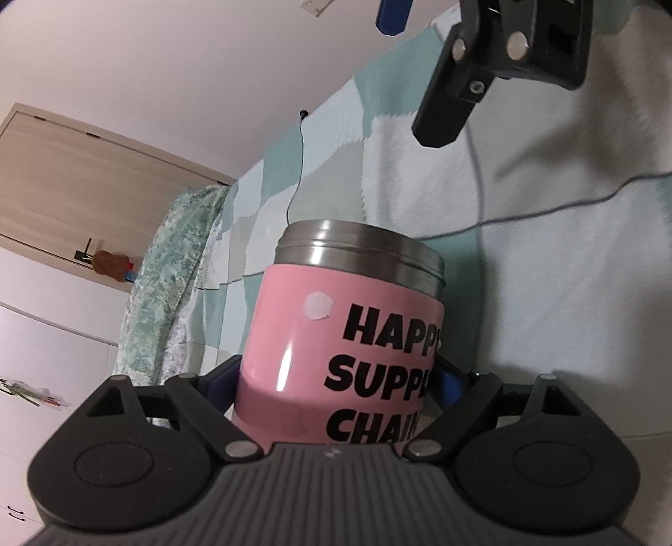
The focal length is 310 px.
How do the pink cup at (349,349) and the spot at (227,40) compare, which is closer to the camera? The pink cup at (349,349).
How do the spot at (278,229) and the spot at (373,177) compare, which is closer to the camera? The spot at (373,177).
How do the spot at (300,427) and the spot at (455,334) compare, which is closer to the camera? The spot at (300,427).
